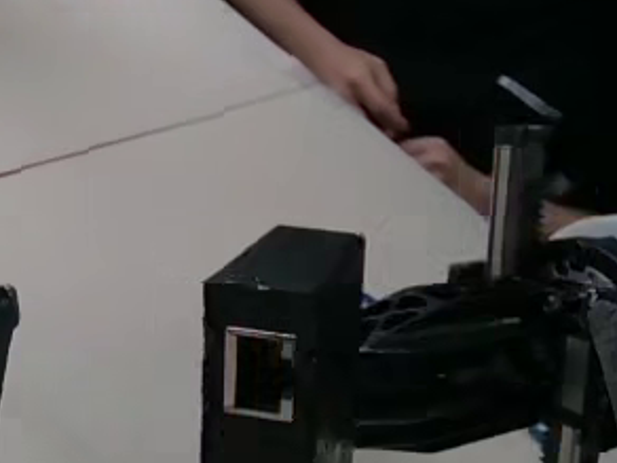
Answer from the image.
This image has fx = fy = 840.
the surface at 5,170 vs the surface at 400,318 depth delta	12.1 centimetres
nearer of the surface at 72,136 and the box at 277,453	The box at 277,453
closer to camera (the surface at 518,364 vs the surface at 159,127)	The surface at 518,364
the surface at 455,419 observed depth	19.8 centimetres
